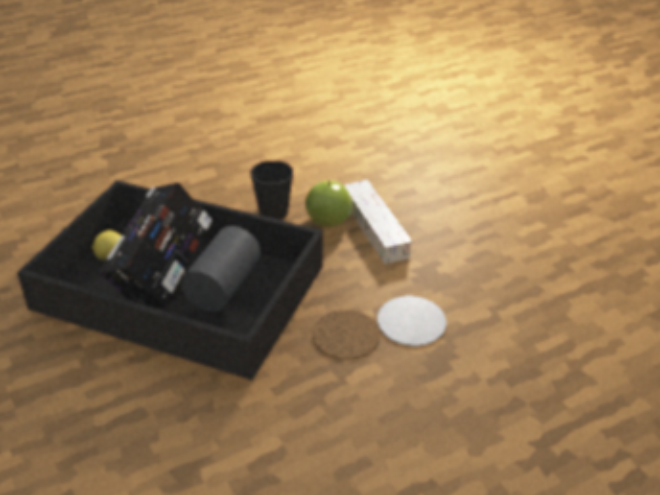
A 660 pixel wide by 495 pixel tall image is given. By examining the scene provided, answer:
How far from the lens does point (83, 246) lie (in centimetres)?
132.0

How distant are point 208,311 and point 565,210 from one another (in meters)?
0.657

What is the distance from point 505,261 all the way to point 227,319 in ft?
1.512

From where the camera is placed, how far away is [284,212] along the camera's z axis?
4.626ft

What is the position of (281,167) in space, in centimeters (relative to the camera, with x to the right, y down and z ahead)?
(-8.6, -13.9, 141.0)

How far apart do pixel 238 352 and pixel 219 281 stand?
0.105 meters

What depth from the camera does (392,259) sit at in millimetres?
1325

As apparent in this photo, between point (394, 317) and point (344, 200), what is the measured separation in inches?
9.45

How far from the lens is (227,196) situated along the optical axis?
1471mm

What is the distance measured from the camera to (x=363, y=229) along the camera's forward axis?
1387mm

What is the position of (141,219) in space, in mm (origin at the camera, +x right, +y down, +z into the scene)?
(-282, -42, 1206)

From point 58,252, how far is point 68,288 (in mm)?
116

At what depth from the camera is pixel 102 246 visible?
1289mm

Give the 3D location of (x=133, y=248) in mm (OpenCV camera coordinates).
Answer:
(-281, 1, 1159)

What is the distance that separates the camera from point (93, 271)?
1.303 meters

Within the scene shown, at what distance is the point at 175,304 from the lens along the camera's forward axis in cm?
124.5

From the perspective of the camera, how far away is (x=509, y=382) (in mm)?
1131
